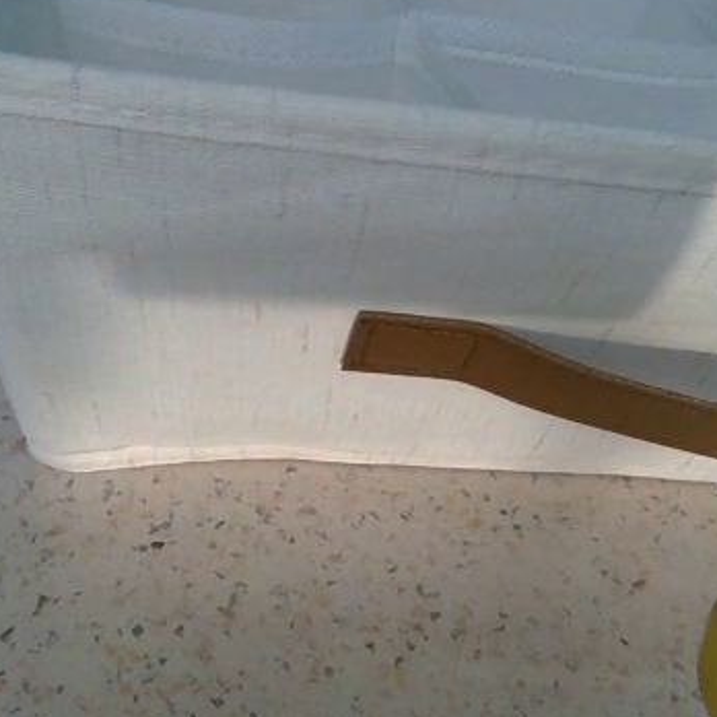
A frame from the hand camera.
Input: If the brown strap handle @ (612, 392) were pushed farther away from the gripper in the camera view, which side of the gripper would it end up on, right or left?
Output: Right.
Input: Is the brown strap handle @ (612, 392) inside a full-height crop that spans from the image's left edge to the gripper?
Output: No.
